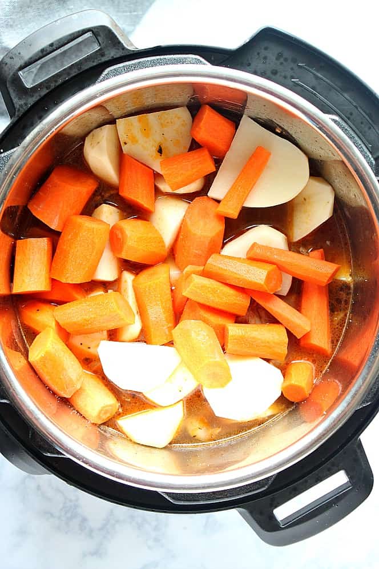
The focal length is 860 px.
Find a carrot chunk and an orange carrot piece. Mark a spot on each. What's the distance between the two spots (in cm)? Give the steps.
Carrot chunk: pixel (155, 304), depth ≈ 52.5 cm
Orange carrot piece: pixel (316, 314), depth ≈ 53.4 cm
Difference across the image ≈ 10.0 cm
Depth difference = 53.4 - 52.5 = 0.9 cm
Total distance = √(difference across the image² + depth difference²) = √(10.0² + 0.9²) = 10.0 cm
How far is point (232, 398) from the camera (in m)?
0.529
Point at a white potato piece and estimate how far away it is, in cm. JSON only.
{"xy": [274, 173], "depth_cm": 52.2}
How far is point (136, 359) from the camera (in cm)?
52.4
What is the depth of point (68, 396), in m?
0.516
